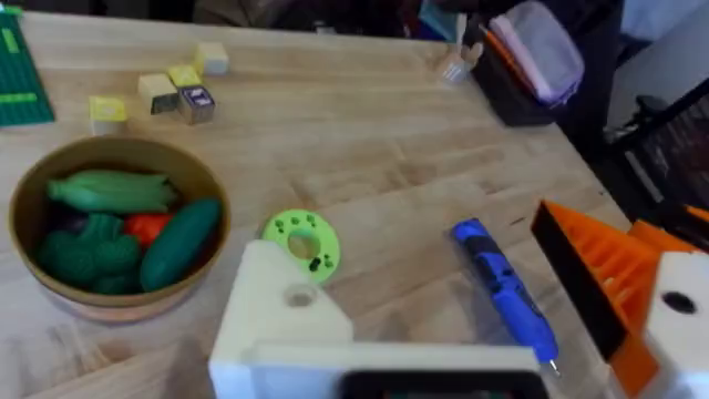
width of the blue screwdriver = 4.5 cm
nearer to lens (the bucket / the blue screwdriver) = the bucket
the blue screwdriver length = 23.5 cm
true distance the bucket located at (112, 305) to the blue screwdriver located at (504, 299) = 43.6 cm
